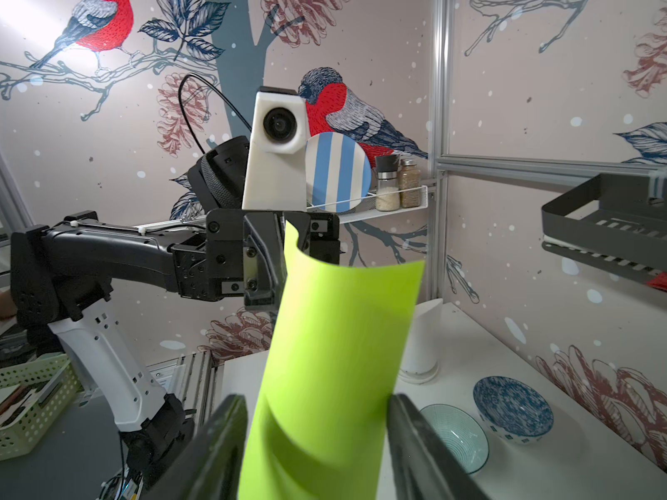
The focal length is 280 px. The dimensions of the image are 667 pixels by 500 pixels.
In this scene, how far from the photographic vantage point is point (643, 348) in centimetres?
49.6

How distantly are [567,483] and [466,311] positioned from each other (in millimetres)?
439

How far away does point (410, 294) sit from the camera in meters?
0.087

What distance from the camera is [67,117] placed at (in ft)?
1.796

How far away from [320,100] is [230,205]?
0.539 meters

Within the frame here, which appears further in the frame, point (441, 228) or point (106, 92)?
point (441, 228)

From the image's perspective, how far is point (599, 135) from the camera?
0.490 metres

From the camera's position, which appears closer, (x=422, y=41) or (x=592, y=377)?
(x=592, y=377)

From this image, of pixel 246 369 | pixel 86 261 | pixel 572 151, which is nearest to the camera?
pixel 86 261

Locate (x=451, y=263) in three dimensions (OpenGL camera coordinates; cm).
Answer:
(35.9, -3.7, -89.2)

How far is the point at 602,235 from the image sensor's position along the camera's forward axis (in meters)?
0.359

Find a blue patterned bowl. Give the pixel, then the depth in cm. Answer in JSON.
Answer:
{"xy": [512, 408], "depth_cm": 56.1}

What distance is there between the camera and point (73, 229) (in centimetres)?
31.7

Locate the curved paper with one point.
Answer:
(336, 346)

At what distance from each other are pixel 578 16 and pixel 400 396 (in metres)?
0.677

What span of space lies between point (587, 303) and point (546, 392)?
0.187m

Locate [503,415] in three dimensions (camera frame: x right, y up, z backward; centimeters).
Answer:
(31.8, -29.2, -55.6)

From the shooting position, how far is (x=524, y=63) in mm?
576

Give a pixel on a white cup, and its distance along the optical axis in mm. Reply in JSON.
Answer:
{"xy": [424, 342], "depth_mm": 610}

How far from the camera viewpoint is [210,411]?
0.641m

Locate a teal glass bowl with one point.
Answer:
(456, 432)
